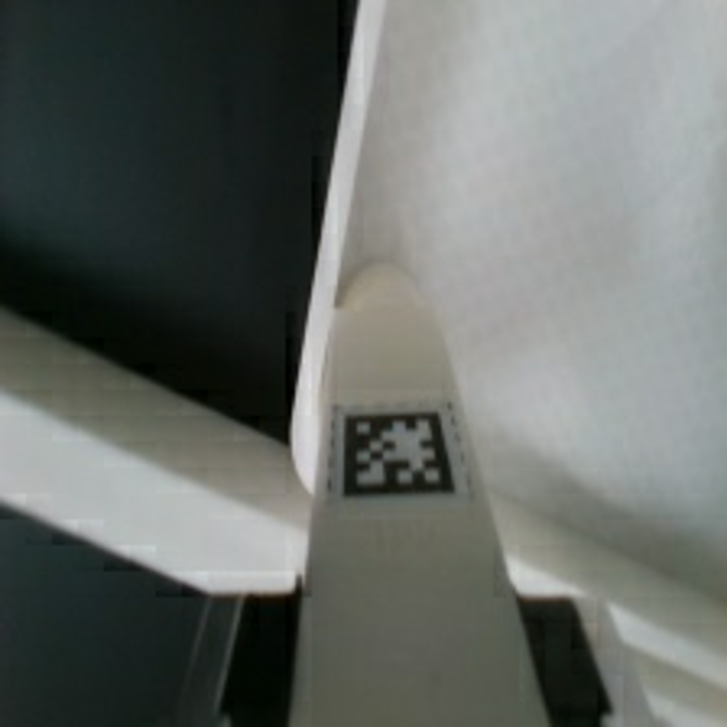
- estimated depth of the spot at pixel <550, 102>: 0.165 m
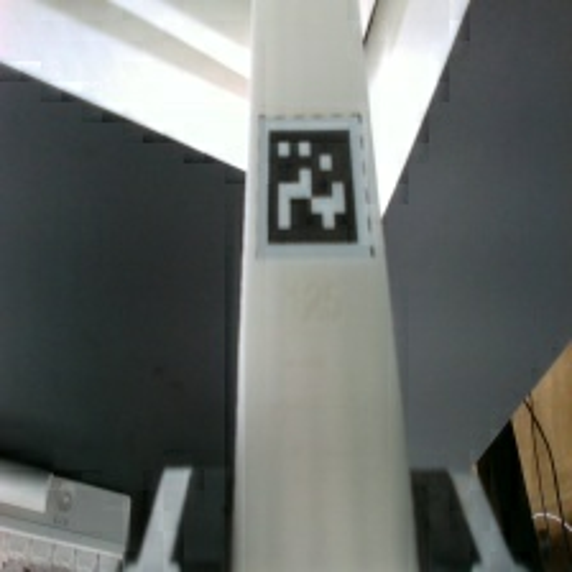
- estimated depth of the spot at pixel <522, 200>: 0.225 m
